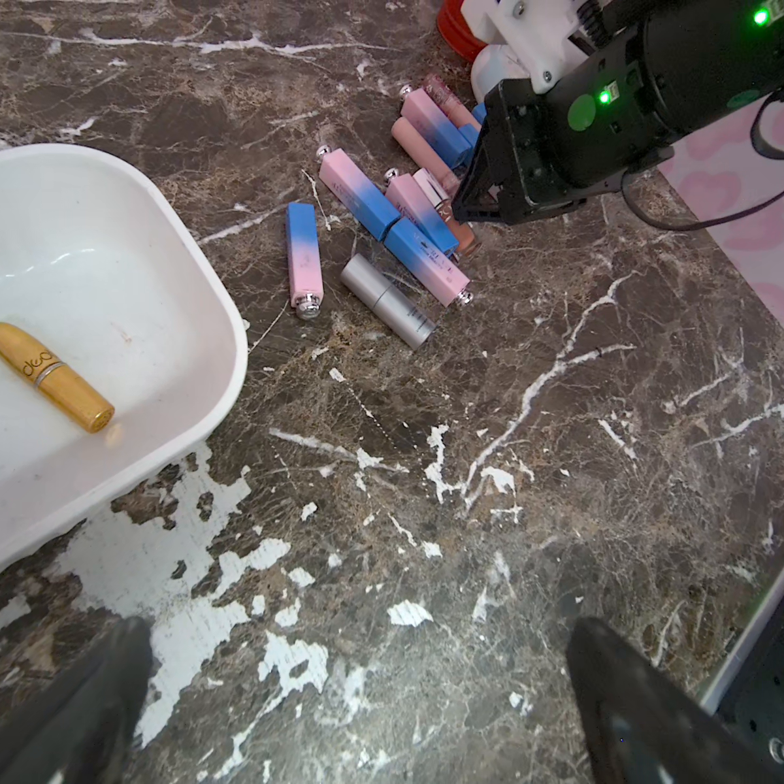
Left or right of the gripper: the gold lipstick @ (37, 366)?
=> left
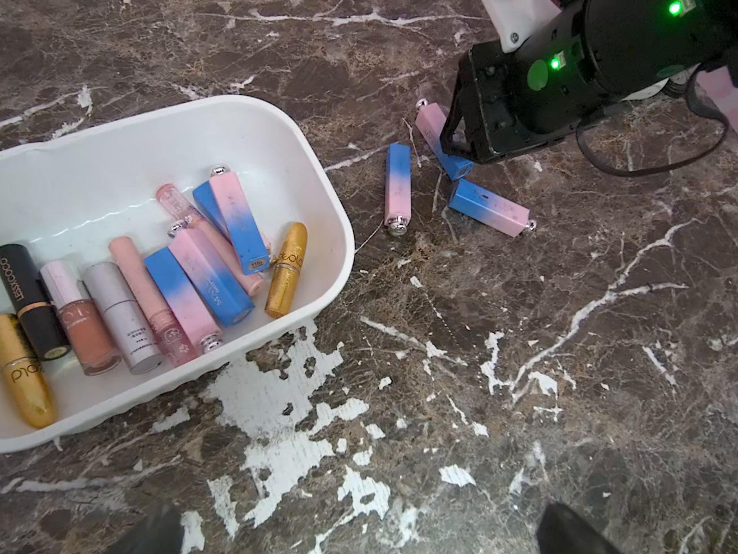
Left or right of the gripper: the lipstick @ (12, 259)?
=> left
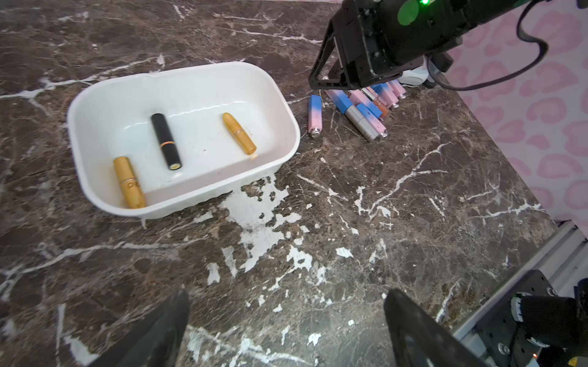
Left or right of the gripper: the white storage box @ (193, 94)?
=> left
